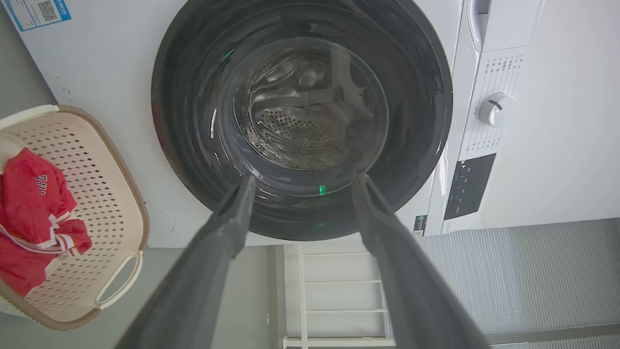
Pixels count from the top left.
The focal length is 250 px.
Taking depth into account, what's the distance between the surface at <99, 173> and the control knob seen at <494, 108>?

About 72.0 cm, straight-line.

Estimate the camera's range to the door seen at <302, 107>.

47.6 cm or so.

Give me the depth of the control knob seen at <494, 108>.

About 41.2 cm.

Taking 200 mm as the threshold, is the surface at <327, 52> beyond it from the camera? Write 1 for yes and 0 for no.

1

